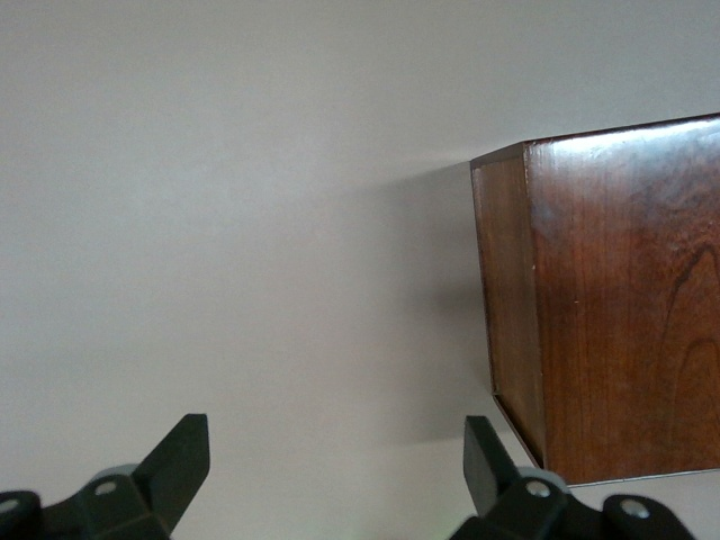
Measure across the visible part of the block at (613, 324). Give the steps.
Actual span ≈ 33.9 cm
Edge pixels: (594, 131), (629, 477)
Span in pixels = √((629 - 594)² + (477 - 131)²) = 348 px
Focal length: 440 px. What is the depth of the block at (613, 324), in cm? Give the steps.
Depth = focal length × actual span / span in pixels = 440 × 33.9 / 348 = 42.9 cm
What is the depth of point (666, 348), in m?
0.410
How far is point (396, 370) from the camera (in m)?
0.642
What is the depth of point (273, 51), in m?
0.570
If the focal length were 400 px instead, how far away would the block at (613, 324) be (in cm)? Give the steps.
Depth = focal length × actual span / span in pixels = 400 × 33.9 / 348 = 39.0 cm
